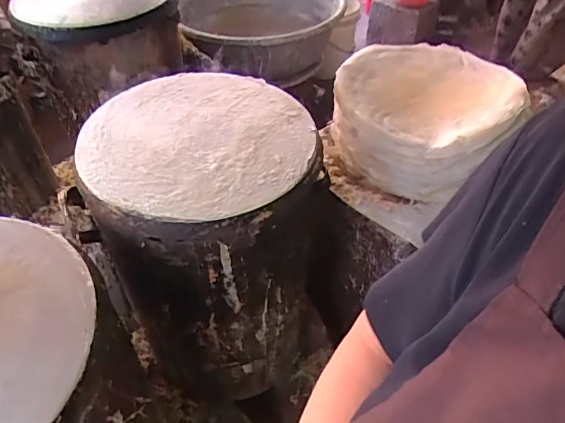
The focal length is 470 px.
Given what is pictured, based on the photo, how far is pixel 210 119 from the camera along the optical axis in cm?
76.2

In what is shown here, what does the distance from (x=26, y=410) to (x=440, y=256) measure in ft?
1.456

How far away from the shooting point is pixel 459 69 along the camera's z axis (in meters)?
0.986

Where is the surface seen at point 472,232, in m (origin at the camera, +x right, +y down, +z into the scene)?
(0.109, 0.012, 0.269)

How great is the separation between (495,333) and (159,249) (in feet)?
1.727

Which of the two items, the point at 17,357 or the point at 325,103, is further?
the point at 325,103

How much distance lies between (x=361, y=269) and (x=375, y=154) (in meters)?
0.316

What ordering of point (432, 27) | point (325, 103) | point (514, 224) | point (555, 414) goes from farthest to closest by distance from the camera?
point (432, 27) → point (325, 103) → point (514, 224) → point (555, 414)

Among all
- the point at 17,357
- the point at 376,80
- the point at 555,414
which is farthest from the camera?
the point at 376,80

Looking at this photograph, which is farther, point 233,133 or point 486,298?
point 233,133

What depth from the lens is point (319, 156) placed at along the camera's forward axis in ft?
2.440

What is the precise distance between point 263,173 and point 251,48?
2.091 ft

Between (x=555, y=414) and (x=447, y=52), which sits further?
(x=447, y=52)

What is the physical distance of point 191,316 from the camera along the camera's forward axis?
0.807m

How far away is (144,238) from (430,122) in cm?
56.5

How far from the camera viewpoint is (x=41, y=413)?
47.9 centimetres

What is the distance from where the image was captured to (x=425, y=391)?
250 mm

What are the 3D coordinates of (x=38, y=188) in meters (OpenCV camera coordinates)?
(-0.655, -0.062, 1.254)

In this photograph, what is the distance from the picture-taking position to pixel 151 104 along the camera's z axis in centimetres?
78.6

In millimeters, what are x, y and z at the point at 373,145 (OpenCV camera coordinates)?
(168, -123, 868)

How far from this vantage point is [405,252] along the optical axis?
2.958ft

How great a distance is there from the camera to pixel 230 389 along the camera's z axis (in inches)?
40.22

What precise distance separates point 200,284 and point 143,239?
126 mm
